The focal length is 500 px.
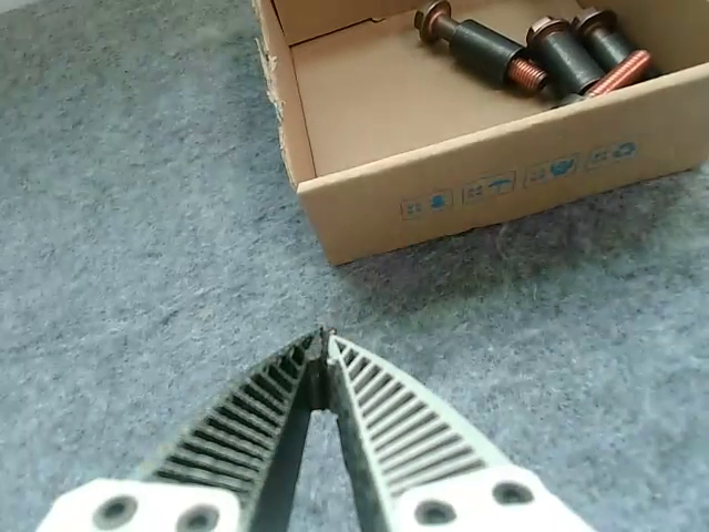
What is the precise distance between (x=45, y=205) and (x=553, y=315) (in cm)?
25.1

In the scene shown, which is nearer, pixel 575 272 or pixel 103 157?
pixel 575 272

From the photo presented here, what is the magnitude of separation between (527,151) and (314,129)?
113 mm

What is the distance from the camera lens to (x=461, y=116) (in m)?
0.228

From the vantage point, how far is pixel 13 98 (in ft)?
1.047

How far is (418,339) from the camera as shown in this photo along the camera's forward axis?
18.2 cm

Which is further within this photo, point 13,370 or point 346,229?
point 13,370

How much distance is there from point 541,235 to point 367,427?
12.7 cm

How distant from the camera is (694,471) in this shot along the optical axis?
145 mm

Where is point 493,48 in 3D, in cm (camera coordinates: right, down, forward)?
(6.2, -9.7, 22.4)

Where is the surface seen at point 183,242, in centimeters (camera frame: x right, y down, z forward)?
(-7.8, -1.1, 22.9)

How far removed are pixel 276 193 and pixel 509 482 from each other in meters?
0.179

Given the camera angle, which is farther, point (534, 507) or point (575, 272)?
point (575, 272)

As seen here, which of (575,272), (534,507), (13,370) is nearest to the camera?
(534,507)

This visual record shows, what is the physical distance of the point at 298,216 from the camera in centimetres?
22.3

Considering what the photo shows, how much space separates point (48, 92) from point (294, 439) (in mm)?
311

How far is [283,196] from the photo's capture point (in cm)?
23.0

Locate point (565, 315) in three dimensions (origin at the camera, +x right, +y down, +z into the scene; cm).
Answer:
(7.4, 1.7, 17.6)

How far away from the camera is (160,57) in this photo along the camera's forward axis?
0.306 meters

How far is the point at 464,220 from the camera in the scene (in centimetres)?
19.3

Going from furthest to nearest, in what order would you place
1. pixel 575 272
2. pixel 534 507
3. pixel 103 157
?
1. pixel 103 157
2. pixel 575 272
3. pixel 534 507

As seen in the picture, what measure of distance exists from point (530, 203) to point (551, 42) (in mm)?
80

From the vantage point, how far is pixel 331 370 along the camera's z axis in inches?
4.64
